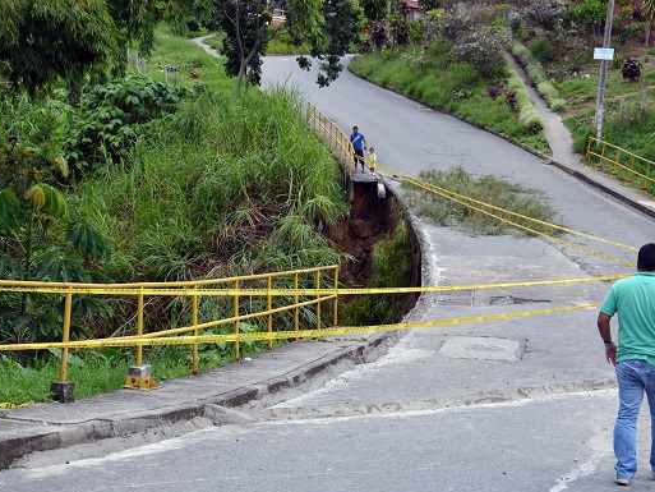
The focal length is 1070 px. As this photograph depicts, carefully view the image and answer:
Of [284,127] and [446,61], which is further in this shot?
[446,61]

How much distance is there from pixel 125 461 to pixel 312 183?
15.6 metres

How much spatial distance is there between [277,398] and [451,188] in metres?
16.8

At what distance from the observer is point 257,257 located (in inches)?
801

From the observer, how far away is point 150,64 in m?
47.5

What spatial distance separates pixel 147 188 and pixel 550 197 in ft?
36.2

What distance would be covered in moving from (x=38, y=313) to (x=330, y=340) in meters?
3.92

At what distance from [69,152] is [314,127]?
6.38m

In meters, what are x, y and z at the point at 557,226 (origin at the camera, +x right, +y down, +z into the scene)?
(5.10, -0.43, 23.66)

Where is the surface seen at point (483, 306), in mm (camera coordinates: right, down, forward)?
(2469, 951, 16918)

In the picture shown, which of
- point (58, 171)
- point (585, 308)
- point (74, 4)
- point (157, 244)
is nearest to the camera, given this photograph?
point (74, 4)

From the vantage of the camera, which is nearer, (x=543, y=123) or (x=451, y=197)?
(x=451, y=197)

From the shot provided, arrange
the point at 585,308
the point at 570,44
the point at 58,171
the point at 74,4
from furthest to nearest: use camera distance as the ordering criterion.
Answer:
the point at 570,44
the point at 58,171
the point at 585,308
the point at 74,4

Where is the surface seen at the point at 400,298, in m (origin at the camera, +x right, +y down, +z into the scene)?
(1.45, 1.04, 21.30)

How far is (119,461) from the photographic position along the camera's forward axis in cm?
750

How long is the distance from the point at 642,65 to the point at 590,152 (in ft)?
40.7

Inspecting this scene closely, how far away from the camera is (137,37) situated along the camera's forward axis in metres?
14.6

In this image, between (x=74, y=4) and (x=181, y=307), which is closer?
(x=74, y=4)

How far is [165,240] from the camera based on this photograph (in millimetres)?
20425

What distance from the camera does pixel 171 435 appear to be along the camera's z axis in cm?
843

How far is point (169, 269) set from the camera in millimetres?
19887

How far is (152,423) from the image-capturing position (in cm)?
843

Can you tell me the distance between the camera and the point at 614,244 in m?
22.1
